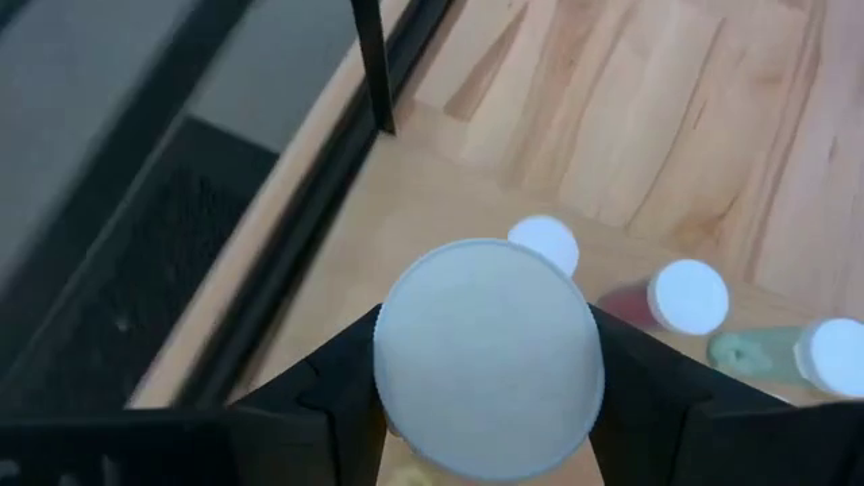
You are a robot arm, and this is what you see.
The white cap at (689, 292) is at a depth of 0.152 m.
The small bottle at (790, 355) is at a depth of 0.158 m.
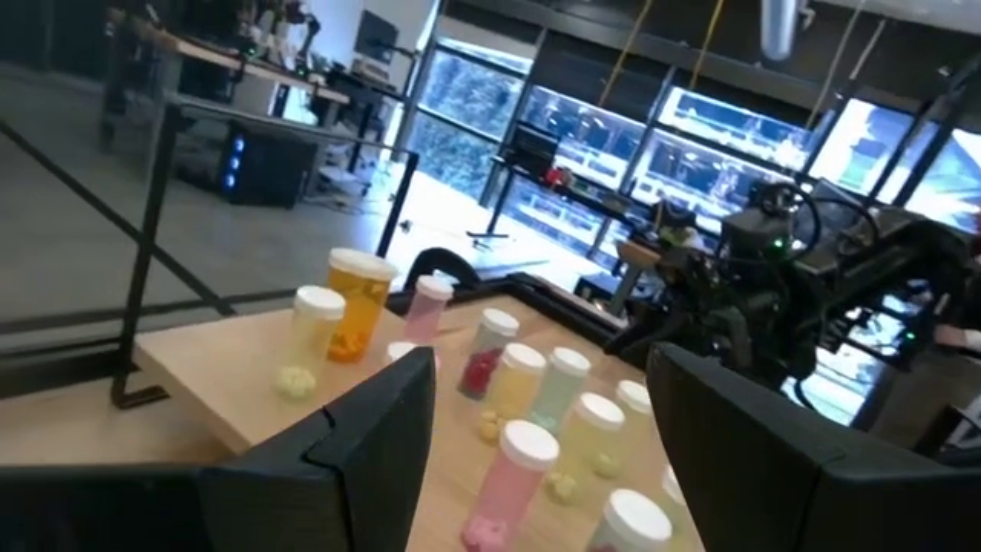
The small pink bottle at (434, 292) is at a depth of 0.359 m.
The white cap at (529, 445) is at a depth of 0.217 m.
